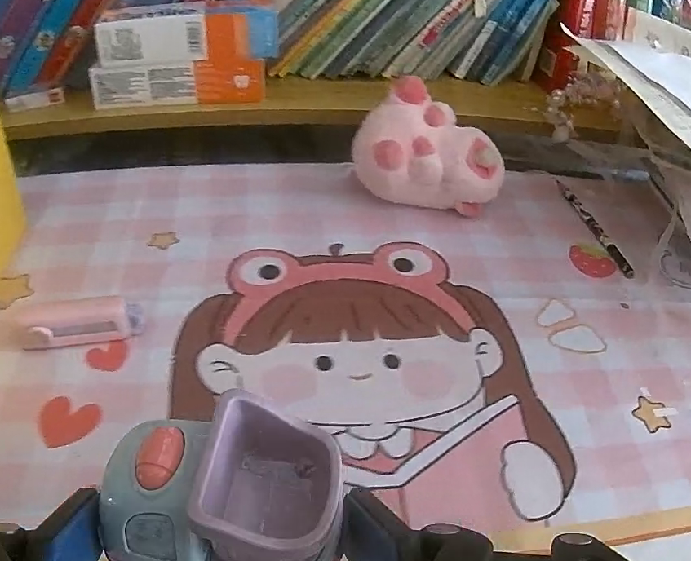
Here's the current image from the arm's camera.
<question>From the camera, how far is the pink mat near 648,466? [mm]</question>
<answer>285 mm</answer>
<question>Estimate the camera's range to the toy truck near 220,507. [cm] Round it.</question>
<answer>11 cm</answer>
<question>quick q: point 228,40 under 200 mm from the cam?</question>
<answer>nope</answer>
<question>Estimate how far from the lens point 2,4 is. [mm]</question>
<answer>449 mm</answer>
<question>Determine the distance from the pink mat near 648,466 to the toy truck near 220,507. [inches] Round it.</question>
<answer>10 in</answer>
